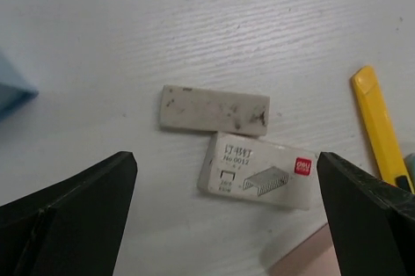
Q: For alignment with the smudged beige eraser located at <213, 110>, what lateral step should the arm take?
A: 0.6cm left.
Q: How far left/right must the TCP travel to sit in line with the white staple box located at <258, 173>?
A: 1.6cm right.
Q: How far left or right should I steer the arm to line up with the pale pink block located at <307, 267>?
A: 3.9cm right.
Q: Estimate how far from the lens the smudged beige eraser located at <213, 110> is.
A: Around 17.2cm.
